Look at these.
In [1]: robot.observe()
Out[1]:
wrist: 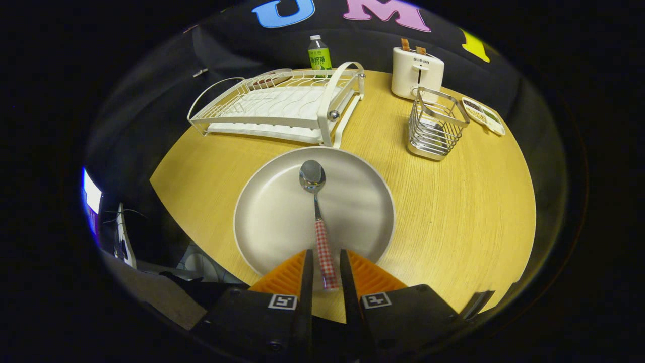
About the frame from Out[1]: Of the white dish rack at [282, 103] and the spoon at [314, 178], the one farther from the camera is the white dish rack.
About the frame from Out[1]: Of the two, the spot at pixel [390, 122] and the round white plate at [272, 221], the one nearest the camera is the round white plate at [272, 221].
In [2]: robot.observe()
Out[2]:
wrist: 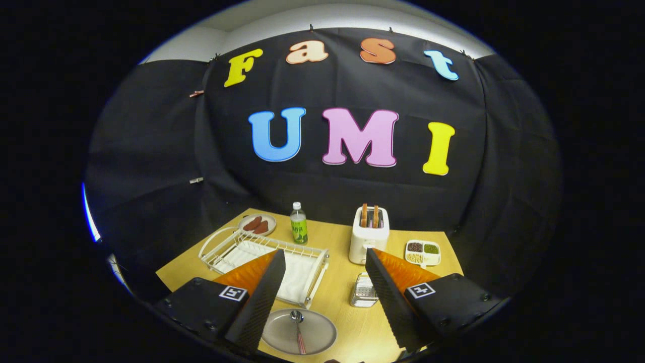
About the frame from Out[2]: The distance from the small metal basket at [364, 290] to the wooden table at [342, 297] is 7.9 cm.
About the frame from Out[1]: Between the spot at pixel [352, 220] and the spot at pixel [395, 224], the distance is 4.9 cm.
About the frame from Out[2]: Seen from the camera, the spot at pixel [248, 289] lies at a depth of 7.5 cm.
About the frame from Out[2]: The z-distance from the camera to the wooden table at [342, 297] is 37.2 cm.
